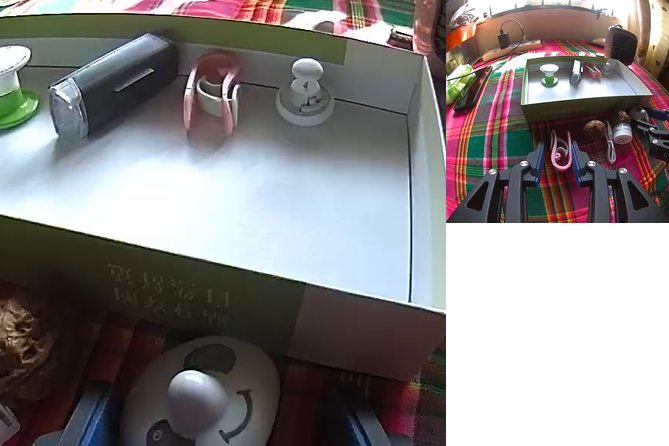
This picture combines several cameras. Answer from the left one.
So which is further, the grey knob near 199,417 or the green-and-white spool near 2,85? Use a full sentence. Between the green-and-white spool near 2,85 and the grey knob near 199,417, the one that lies farther from the camera is the green-and-white spool.
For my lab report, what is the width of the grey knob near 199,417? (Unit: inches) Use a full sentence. The real-world width of the grey knob near 199,417 is close to 0.5 in.
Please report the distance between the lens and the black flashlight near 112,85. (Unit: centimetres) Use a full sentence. The range from the camera to the black flashlight near 112,85 is 18.7 cm.
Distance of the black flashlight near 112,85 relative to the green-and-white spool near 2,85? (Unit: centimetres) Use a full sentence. The distance from the green-and-white spool near 2,85 to the black flashlight near 112,85 is 5.5 cm.
